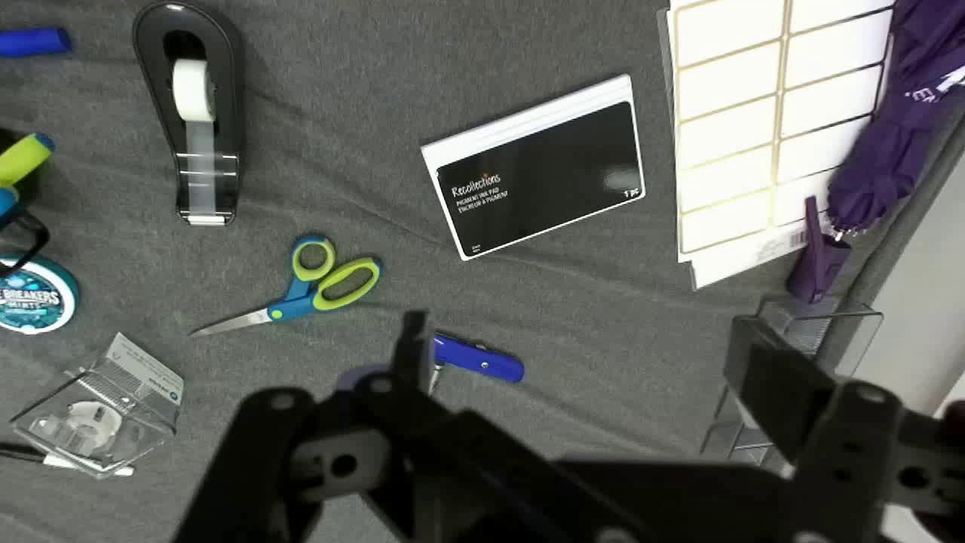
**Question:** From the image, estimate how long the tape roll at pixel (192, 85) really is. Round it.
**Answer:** ~4 cm

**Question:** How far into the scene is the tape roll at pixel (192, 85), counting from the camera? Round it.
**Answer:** ~38 cm

